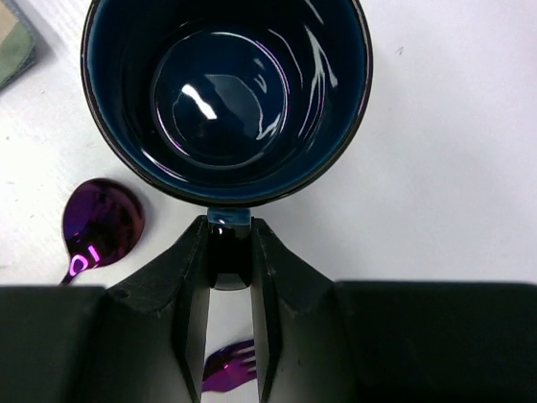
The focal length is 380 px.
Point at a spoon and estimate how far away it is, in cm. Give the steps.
Location: (104, 220)
Endpoints: (102, 266), (104, 179)
Size in pixels = sqrt((104 - 102)**2 + (266 - 179)**2) = 87 px
Real size ~ 4.2 cm
Depth = focal length * real size / size in pixels = 380 * 4.2 / 87 = 18.3 cm
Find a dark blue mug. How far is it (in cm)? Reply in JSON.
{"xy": [227, 50], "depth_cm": 16.7}
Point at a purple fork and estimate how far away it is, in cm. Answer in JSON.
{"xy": [229, 368], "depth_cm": 20.5}
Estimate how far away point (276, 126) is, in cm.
17.1
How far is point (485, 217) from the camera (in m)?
0.217
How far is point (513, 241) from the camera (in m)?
0.220
